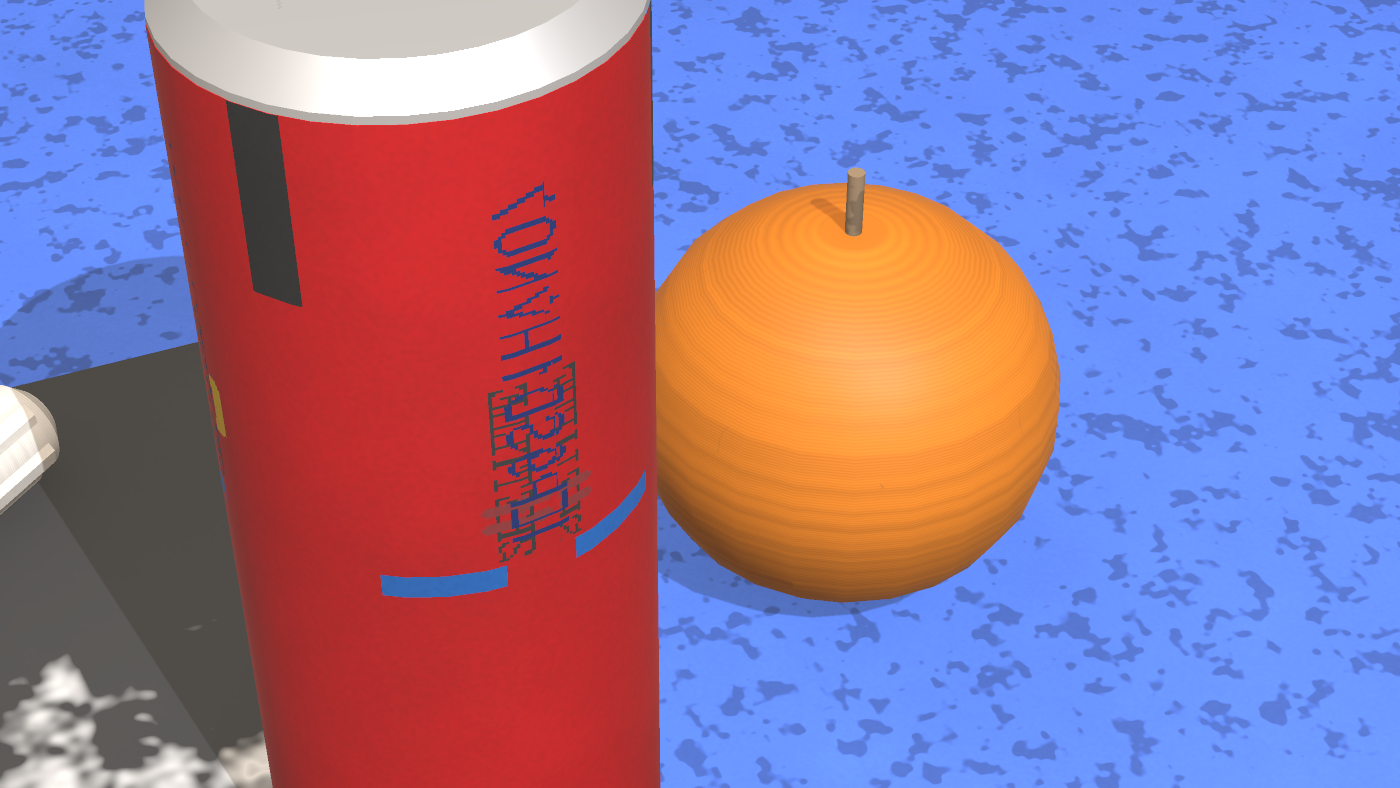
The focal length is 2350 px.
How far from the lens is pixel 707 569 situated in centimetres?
37.1

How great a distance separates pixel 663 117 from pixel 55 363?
0.13 metres

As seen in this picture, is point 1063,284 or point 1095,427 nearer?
point 1095,427

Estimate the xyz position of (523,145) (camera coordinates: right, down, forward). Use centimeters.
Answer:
(-1.8, -2.5, 23.4)

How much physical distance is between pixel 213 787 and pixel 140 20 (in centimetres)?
22.3

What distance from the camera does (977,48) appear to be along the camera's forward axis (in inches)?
19.45

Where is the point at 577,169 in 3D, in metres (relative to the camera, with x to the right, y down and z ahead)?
(-0.013, -0.023, 0.241)

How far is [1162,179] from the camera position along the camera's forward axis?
456mm

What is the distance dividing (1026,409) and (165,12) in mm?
147

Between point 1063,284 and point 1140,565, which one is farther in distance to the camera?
point 1063,284

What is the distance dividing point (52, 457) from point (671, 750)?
0.369ft

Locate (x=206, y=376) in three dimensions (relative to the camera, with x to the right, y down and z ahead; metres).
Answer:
(-0.056, -0.002, 0.269)

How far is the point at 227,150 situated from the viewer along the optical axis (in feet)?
0.77

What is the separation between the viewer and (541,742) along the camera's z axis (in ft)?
0.94

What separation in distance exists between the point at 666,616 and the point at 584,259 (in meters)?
0.12

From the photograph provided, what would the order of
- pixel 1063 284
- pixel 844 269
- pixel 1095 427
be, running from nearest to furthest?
pixel 844 269 → pixel 1095 427 → pixel 1063 284

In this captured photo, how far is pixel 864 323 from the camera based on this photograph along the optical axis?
1.077 ft

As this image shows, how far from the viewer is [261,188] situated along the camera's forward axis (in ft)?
0.78

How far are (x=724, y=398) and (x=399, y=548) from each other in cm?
8.0

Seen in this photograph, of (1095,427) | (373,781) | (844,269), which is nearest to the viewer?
(373,781)

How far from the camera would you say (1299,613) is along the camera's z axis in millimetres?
364

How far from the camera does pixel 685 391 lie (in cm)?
33.7

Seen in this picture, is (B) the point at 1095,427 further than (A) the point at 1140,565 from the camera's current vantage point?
Yes
